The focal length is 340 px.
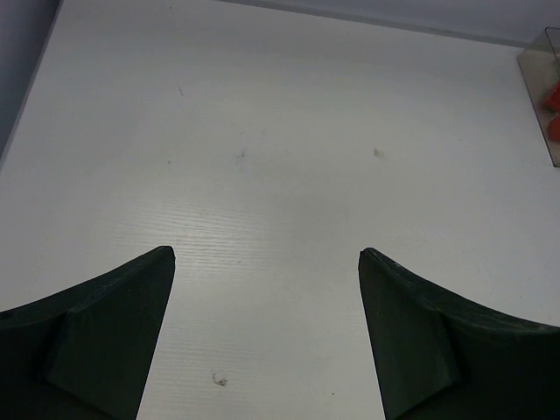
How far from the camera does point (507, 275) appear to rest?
444 mm

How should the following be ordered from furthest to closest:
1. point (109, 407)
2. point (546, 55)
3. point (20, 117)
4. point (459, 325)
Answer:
point (546, 55)
point (20, 117)
point (109, 407)
point (459, 325)

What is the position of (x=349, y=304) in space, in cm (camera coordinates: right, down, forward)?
(8.6, 10.6, 40.3)

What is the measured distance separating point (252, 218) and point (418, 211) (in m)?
0.23

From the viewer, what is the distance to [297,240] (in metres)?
0.42

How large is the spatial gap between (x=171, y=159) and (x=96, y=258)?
149 mm

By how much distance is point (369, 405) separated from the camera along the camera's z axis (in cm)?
36.7

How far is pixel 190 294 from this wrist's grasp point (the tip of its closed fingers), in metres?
0.26

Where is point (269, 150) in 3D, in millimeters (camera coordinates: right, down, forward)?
(-9, -88, 463)

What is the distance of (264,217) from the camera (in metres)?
0.43

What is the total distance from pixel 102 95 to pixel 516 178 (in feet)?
1.98

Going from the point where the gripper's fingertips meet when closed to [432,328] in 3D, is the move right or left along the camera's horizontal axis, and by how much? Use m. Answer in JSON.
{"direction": "right", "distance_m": 0.041}

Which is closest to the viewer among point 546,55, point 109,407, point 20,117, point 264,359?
point 109,407

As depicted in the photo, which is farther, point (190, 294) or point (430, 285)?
point (190, 294)

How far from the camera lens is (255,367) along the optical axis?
0.36m

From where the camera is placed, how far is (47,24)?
522 mm

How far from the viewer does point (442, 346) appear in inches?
2.89

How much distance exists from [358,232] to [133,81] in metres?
0.37

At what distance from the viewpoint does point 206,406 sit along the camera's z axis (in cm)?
34.7

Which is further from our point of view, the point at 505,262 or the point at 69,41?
the point at 69,41

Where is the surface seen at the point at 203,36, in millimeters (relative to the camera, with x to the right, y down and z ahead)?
(-112, -274, 519)

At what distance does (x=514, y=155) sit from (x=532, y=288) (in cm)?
20.4

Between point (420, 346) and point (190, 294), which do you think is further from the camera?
point (190, 294)

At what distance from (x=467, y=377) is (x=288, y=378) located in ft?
1.10

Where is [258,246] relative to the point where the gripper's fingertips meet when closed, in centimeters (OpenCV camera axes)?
(-1.6, 2.0, 26.5)

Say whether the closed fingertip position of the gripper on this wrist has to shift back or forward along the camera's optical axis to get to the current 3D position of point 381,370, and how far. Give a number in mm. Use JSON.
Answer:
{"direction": "back", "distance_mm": 34}

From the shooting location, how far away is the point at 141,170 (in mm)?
429
